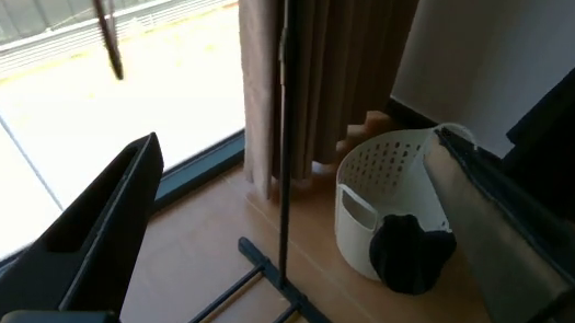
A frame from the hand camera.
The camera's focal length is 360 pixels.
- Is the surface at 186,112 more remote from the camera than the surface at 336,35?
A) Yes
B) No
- A
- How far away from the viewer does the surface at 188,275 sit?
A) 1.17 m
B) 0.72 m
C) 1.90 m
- A
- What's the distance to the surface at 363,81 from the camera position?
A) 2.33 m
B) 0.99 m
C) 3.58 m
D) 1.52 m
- D
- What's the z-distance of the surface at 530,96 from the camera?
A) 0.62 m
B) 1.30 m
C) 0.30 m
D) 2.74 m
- B
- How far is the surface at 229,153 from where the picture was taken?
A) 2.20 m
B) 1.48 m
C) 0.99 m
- B
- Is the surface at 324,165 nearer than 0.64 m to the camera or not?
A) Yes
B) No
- B
